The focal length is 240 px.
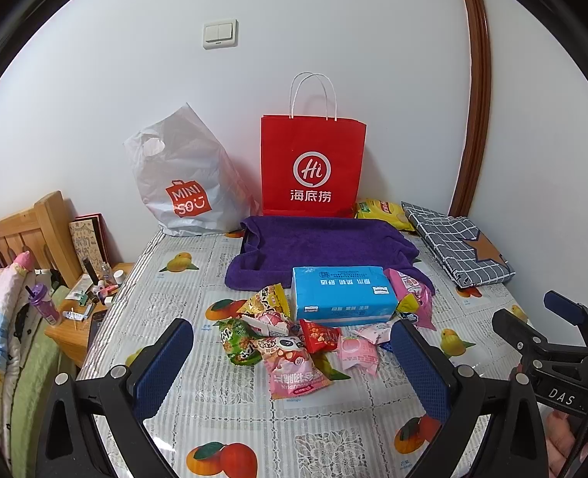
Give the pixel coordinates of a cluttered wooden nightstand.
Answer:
[88,305]

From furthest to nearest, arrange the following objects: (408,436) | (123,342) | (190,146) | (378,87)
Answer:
(378,87) → (190,146) → (123,342) → (408,436)

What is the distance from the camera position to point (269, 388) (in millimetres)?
251

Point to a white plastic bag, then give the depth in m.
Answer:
(180, 181), 0.452 m

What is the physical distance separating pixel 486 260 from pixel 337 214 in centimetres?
42.7

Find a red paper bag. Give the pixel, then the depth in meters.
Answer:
(312, 170), 0.518 meters

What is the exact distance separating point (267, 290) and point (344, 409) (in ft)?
0.647

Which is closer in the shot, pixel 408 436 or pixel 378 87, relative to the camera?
pixel 408 436

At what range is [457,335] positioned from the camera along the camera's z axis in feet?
1.043

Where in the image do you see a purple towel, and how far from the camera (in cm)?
(319, 243), 53.5 cm

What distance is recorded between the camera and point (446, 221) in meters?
0.650

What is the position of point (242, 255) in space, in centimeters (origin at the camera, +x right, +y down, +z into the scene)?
(-9.6, 3.0, 43.2)

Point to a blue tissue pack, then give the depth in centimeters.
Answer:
(343,295), 32.5 centimeters

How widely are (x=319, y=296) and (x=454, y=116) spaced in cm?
73.2

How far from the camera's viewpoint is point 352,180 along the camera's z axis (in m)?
0.530

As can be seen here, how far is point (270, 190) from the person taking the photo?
21.36 inches

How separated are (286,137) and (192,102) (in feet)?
0.953

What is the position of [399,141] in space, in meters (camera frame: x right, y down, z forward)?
(0.313, -0.295, 0.613)

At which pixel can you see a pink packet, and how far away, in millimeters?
(296,375), 240 millimeters

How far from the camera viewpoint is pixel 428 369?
2.66 inches

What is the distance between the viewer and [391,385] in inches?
9.93

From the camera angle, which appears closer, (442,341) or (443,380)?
(443,380)

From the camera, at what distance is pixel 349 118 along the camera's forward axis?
0.575 metres
